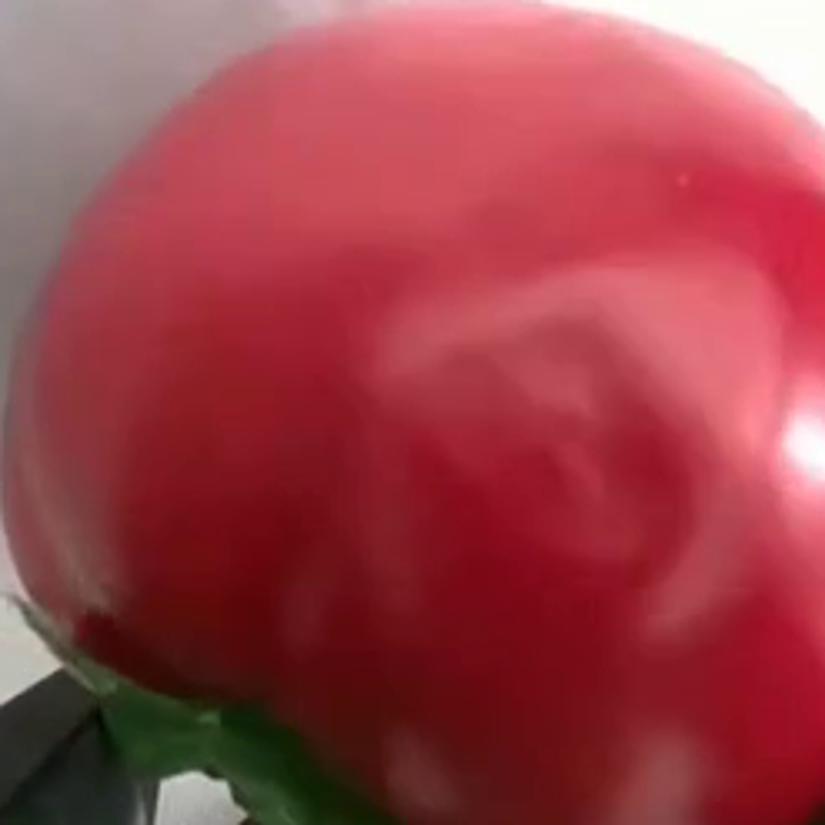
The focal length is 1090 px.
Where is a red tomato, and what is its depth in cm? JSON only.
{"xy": [479, 445], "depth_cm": 6.2}
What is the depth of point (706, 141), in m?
0.07
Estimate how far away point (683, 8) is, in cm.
11.0
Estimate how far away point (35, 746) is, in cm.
7.9
